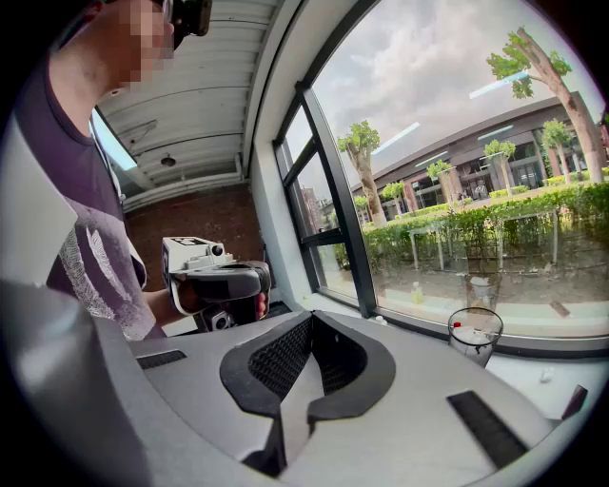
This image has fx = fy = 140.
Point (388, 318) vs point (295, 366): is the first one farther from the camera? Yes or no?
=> yes
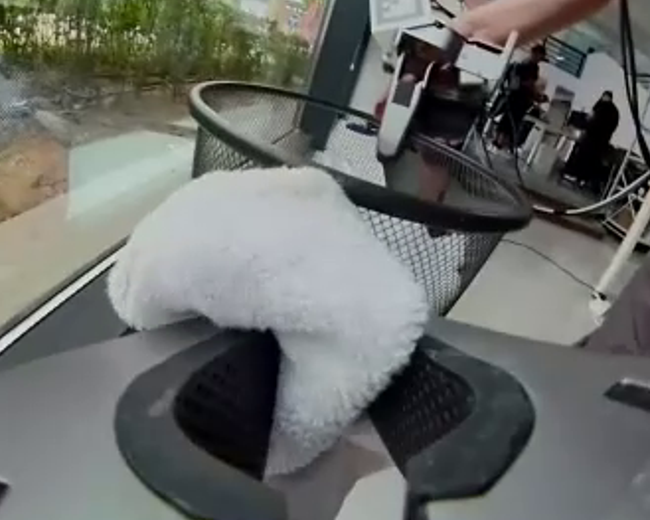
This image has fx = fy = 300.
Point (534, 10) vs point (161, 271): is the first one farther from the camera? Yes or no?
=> yes
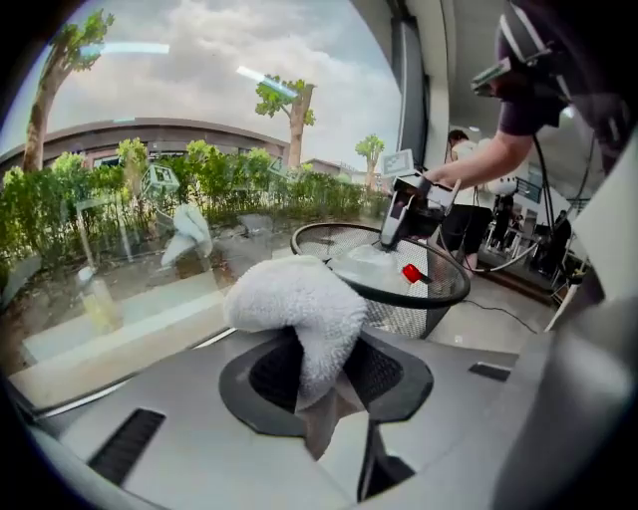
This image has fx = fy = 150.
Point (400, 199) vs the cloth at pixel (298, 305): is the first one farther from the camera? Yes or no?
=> yes
